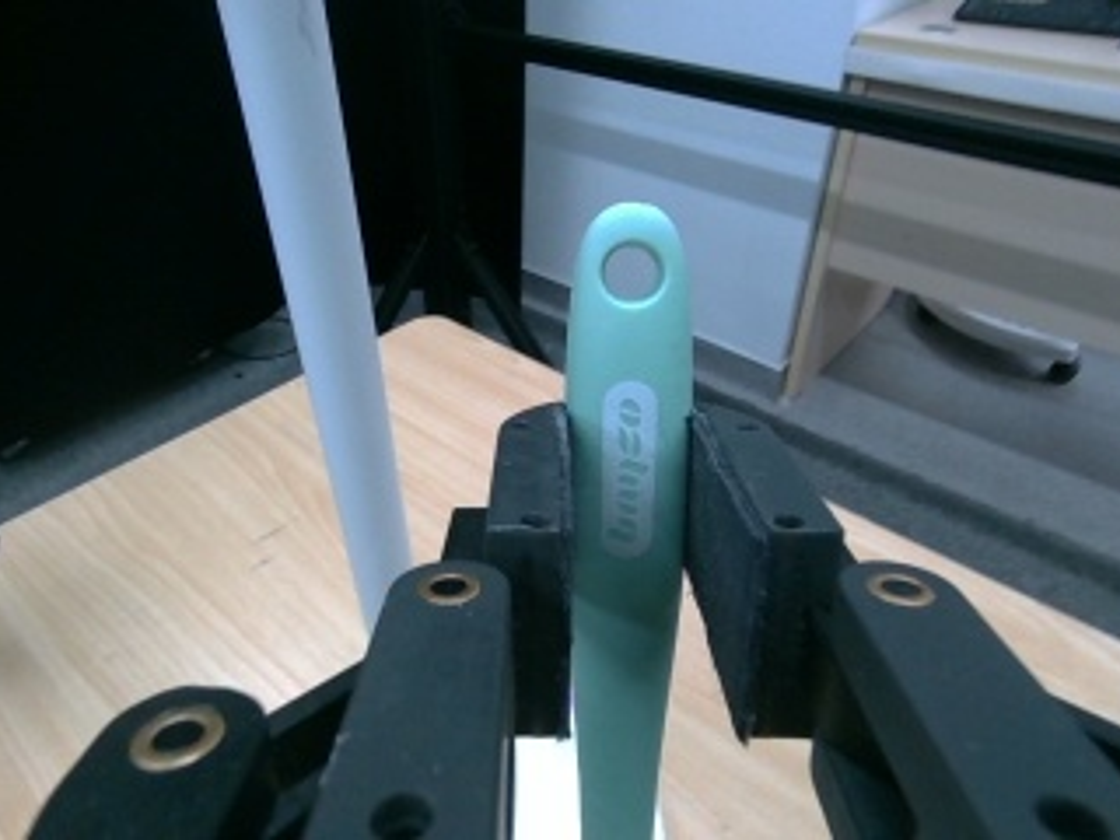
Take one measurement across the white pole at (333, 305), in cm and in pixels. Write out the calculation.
True span ≈ 1.8 cm
Endpoints: (290, 315), (369, 298)
Span in the image = √((369 - 290)² + (315 - 298)²) = 81 px
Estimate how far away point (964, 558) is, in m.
1.299
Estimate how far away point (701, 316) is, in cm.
167.4
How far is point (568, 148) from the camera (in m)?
1.682
